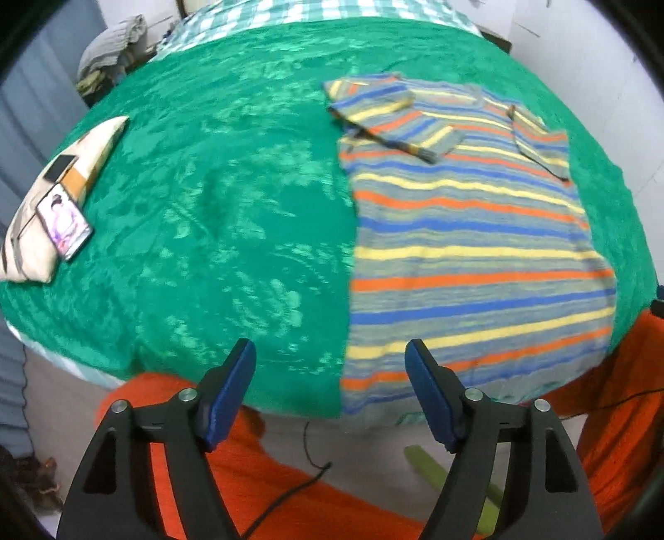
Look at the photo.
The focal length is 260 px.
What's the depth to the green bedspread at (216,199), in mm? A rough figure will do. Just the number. 263
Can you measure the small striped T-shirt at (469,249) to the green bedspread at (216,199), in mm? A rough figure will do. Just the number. 273
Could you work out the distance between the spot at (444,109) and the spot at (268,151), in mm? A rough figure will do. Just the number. 270
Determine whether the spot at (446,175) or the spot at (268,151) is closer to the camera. spot at (446,175)
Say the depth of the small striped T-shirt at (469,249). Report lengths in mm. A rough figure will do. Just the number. 217
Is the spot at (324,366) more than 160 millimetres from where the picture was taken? yes
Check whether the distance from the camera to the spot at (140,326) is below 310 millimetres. yes
